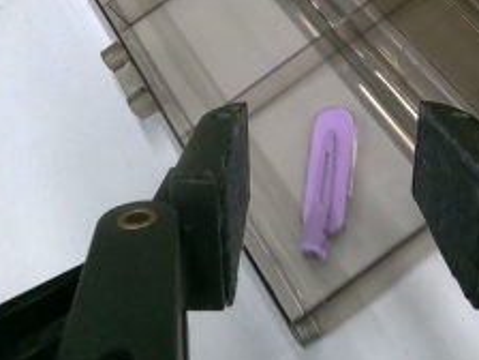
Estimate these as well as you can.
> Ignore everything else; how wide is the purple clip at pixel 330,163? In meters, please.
0.016 meters
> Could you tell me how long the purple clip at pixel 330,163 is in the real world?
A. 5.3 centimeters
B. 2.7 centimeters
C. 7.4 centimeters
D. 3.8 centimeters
A
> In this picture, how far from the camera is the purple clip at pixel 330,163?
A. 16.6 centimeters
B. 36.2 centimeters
A
